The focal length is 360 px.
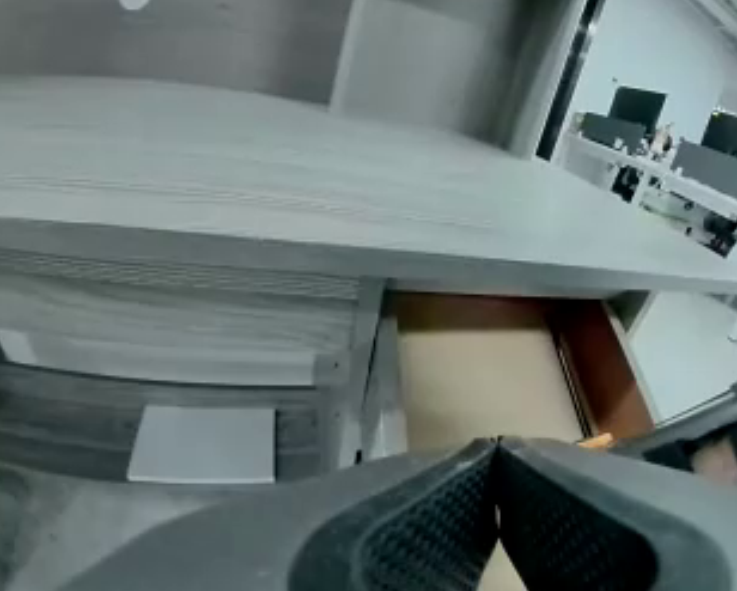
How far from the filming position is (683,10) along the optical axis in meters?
2.10

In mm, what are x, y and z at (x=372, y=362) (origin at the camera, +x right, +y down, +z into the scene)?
(1, 39, 212)

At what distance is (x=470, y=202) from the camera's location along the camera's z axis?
188 mm

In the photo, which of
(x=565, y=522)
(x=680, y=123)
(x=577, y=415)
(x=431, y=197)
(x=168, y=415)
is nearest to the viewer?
(x=565, y=522)

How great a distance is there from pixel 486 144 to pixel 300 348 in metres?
0.41

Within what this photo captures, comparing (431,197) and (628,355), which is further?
(628,355)

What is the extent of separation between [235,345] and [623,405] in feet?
0.86

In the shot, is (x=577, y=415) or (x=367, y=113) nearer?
(x=577, y=415)

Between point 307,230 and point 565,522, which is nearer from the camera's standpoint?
point 565,522

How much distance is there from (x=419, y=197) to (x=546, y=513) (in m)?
0.15

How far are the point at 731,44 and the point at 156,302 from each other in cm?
544.0

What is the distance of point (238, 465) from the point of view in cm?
50.4

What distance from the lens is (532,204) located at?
0.21 m

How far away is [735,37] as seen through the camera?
2.07m

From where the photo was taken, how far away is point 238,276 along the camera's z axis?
0.17 meters

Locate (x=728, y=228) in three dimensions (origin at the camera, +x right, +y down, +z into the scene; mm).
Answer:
(2783, -493, 1891)

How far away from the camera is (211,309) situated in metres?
0.17

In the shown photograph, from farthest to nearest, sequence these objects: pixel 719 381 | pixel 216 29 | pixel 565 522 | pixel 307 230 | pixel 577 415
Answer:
pixel 719 381, pixel 216 29, pixel 577 415, pixel 307 230, pixel 565 522

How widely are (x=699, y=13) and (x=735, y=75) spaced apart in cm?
106.3

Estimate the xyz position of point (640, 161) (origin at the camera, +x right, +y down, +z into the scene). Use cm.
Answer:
(196.9, -100.6, 205.7)

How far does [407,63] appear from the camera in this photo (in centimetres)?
46.0

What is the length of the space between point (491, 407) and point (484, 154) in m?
0.28

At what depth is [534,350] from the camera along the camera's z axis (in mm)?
281
